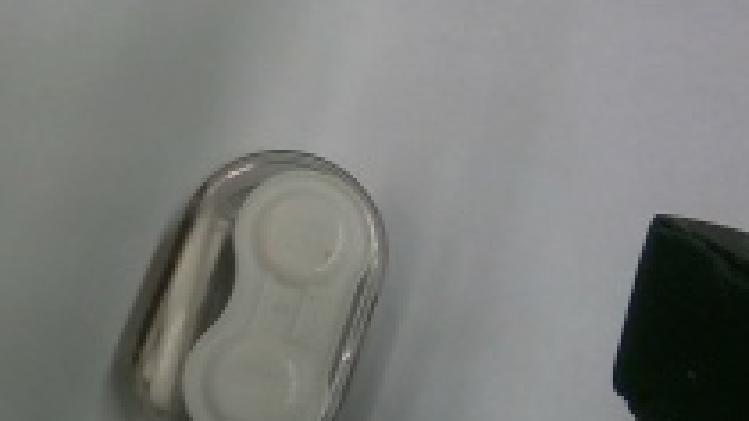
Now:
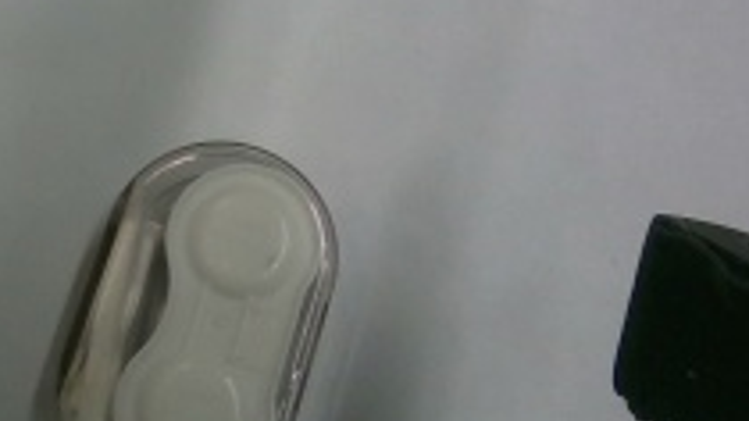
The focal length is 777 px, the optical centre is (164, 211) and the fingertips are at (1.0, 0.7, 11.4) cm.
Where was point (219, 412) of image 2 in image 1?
[277, 386]
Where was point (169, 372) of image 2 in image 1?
[233, 351]
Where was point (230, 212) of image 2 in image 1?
[292, 212]
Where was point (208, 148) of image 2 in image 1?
[272, 155]
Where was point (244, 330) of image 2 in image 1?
[301, 315]
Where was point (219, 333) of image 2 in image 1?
[279, 318]
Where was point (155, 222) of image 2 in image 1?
[224, 220]
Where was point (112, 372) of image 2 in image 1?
[182, 349]
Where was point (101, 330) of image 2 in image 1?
[174, 311]
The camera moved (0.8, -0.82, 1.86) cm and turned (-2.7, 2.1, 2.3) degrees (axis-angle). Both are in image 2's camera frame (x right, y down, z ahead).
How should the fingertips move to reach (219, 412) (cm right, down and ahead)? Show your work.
In image 1: (277, 386)
Lens distortion: small
Without the rotation = (277, 386) rotated by (2.7, -2.1, -2.3) degrees = (253, 343)
Parallax in y = 343 - 412 = -69 px
Pixels from centre = 343 - 211 = 132 px
Depth = (focal length × move down - pixels from centre × move ahead) / parallax = (777 × (-0.82) - 132 × 1.86) / (-69) = (-637.14 - 245.52) / (-69) = -882.66 / (-69) = 12.8 cm
Right of the camera = (x - centre x) × depth / focal length = (219 - 164) × 12.8 / 777 = 0.9 cm
Down from the camera = (y - centre y) × depth / focal length = (412 - 211) × 12.8 / 777 = 3.3 cm
From the fingertips = (right, down, depth) - fingertips = (0.9, 3.3, 12.8) - (1.0, 0.7, 11.4) = (-0.1, 2.6, 1.4) cm
Would closing now pinch that exact spot? no
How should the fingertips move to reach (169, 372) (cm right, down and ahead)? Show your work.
In image 1: (233, 351)
Lens distortion: small
Without the rotation = (233, 351) rotated by (2.7, -2.1, -2.3) degrees = (209, 311)
Parallax in y = 311 - 372 = -61 px
Pixels from centre = 311 - 211 = 100 px
Depth = (focal length × move down - pixels from centre × move ahead) / parallax = (777 × (-0.82) - 100 × 1.86) / (-61) = (-637.14 - 186) / (-61) = -823.14 / (-61) = 13.5 cm
Right of the camera = (x - centre x) × depth / focal length = (169 - 164) × 13.5 / 777 = 0.1 cm
Down from the camera = (y - centre y) × depth / focal length = (372 - 211) × 13.5 / 777 = 2.8 cm
From the fingertips = (right, down, depth) - fingertips = (0.1, 2.8, 13.5) - (1.0, 0.7, 11.4) = (-0.9, 2.1, 2.1) cm
Would closing now pinch that exact spot? no
